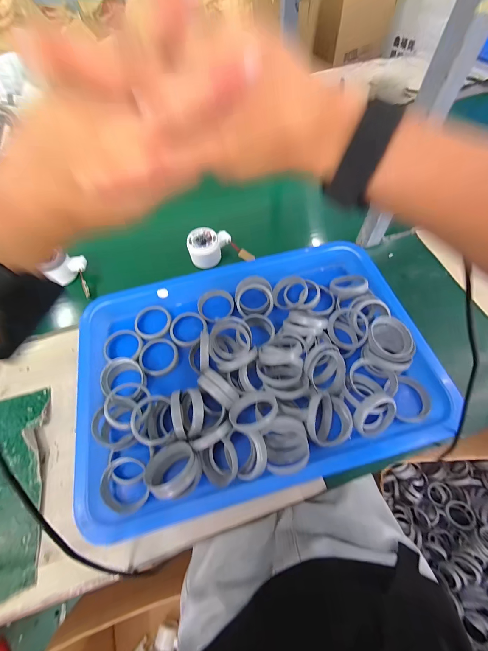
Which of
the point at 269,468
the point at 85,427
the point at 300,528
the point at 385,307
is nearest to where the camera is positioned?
the point at 269,468

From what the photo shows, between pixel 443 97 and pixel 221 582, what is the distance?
0.680 meters

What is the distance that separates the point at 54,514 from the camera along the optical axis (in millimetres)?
319

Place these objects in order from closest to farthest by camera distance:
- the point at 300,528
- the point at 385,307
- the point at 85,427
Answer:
the point at 85,427
the point at 385,307
the point at 300,528

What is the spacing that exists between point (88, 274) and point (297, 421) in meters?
0.455

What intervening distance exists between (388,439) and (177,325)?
1.087 ft

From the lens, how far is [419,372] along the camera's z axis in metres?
0.362

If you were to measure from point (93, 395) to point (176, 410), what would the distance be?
126mm

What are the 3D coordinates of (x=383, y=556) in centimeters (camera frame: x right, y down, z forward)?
(19.7, 32.6, 37.5)

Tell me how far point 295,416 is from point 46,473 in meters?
0.325

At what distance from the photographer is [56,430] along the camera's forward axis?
0.370 metres

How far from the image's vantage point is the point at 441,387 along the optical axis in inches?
13.39

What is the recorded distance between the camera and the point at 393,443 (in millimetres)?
318

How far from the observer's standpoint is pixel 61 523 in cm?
31.9

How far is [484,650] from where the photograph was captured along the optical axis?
23.34 inches

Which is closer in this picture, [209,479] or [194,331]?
[209,479]

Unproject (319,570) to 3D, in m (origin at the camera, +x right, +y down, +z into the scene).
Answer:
(0.103, 0.333, 0.362)

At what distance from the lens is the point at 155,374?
0.392 m

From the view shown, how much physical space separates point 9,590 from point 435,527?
904 millimetres

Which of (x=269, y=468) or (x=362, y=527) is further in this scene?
(x=362, y=527)

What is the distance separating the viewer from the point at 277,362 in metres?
0.349

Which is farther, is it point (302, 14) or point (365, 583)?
point (302, 14)

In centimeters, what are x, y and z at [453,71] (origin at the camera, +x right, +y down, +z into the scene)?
(21.6, -26.2, 27.5)
